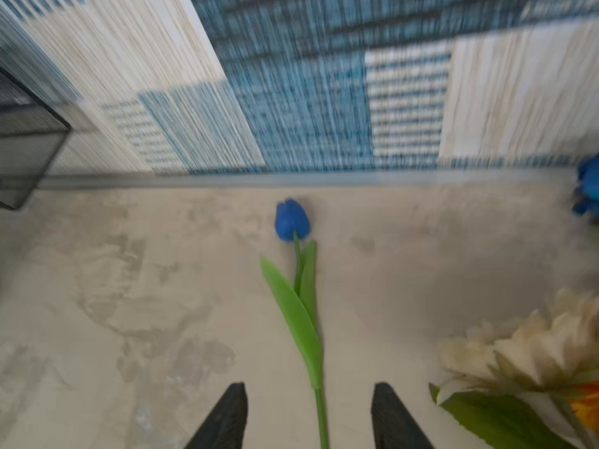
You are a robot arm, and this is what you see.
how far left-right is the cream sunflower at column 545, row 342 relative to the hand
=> It comes to 11.6 cm to the right.
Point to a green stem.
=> column 322, row 429
